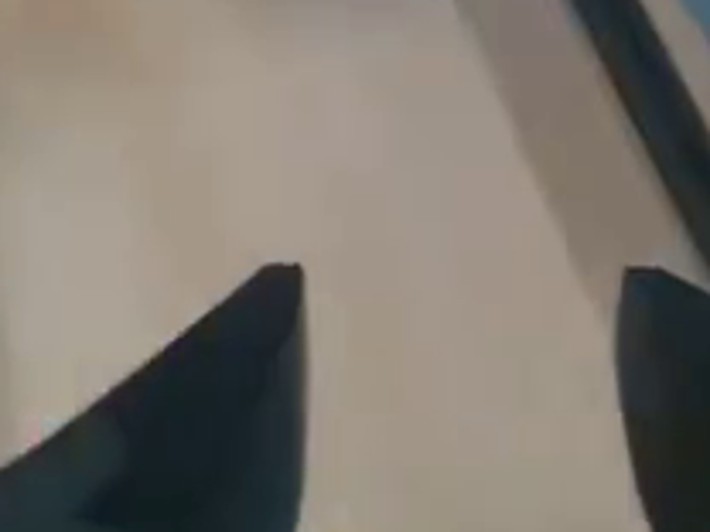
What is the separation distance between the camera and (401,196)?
0.390m

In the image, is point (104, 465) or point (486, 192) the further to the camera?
point (486, 192)

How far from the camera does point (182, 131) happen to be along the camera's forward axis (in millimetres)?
415

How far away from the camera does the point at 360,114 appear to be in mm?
405

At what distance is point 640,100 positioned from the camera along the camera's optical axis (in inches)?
16.44

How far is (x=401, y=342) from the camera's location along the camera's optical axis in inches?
14.52

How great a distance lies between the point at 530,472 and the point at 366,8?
18.3 cm

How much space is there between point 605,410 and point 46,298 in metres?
0.194

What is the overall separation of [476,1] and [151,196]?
14.9 centimetres

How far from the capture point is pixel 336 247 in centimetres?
38.7

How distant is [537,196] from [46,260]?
0.575 ft

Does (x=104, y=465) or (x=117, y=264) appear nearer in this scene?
(x=104, y=465)

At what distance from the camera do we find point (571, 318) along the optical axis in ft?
1.186

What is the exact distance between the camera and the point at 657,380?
0.096 metres

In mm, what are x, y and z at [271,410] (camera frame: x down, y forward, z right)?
(12, 95, -7)

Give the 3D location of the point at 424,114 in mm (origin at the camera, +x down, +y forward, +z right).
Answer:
(-55, 399, 25)

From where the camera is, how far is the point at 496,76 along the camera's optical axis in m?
0.423

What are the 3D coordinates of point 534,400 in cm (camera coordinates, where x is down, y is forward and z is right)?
(4.1, 35.3, 5.5)

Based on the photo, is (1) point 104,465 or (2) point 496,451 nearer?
(1) point 104,465

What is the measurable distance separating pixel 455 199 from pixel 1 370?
16.7cm

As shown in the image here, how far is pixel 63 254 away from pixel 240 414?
1.102 ft
